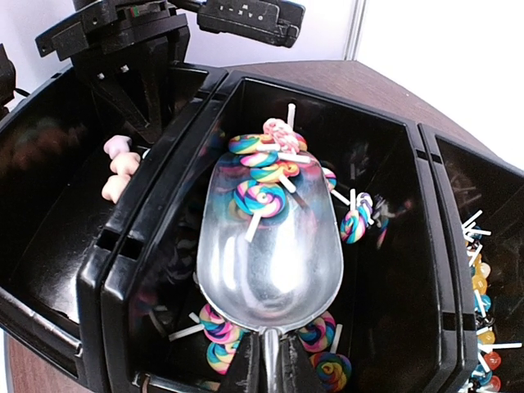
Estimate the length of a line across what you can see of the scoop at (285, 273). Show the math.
True span ≈ 5.6 cm
Edges: (196, 271), (341, 275)
Span in pixels = √((341 − 196)² + (275 − 271)²) = 145 px
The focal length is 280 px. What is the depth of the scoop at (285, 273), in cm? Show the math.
Distance = focal length × true span ÷ span in pixels = 280 × 5.6 ÷ 145 = 10.8 cm
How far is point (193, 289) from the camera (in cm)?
14.6
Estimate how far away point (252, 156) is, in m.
0.145
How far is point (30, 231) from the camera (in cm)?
13.8
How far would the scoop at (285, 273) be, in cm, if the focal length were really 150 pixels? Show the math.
Distance = focal length × true span ÷ span in pixels = 150 × 5.6 ÷ 145 = 5.8 cm
